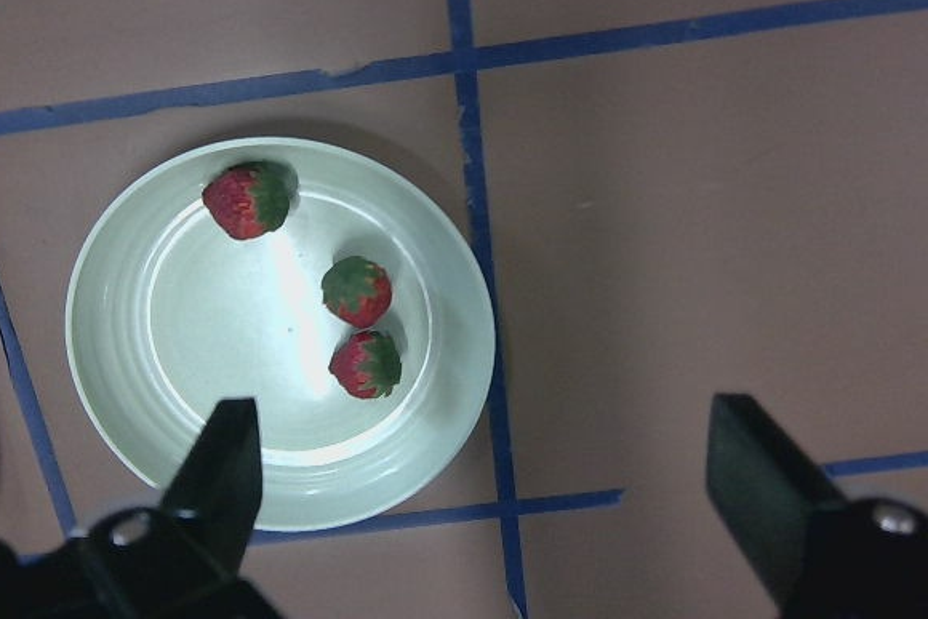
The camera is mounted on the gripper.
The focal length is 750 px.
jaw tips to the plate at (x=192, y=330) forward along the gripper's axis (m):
0.193
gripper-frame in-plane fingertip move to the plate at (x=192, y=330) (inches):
5.1 to the left; 2.0 down
